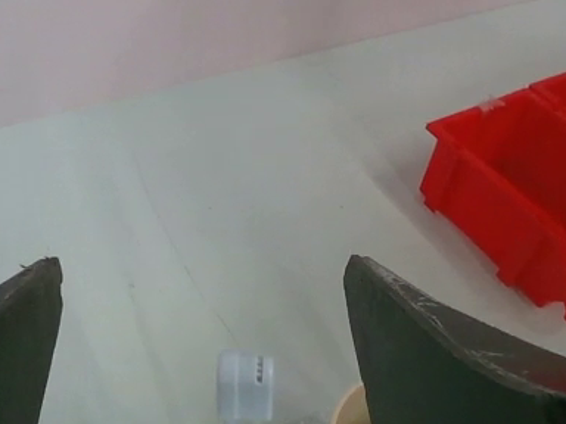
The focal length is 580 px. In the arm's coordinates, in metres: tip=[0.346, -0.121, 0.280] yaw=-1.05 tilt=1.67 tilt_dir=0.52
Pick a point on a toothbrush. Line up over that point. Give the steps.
Toothbrush: at (245, 374)
Where the gripper would land: below the picture
Offset right in the picture: about 0.013 m
Offset up in the picture: about 0.011 m
Picture right, in the arm's axes = (cos(yaw), sin(yaw)) = (cos(-1.05), sin(-1.05)) = (0.498, -0.867)
Picture up, in the arm's axes = (-sin(yaw), cos(yaw)) = (0.867, 0.498)
Move = offset right * picture right + offset up * picture up = 0.013 * (0.498, -0.867) + 0.011 * (0.867, 0.498) = (0.016, -0.006) m
Target = tip + move = (0.346, -0.121) + (0.016, -0.006) = (0.362, -0.127) m
Distance to move = sqrt(0.016^2 + (-0.006)^2) = 0.017 m
Lined up to begin with (within 0.02 m)? 0.017 < 0.02, so yes
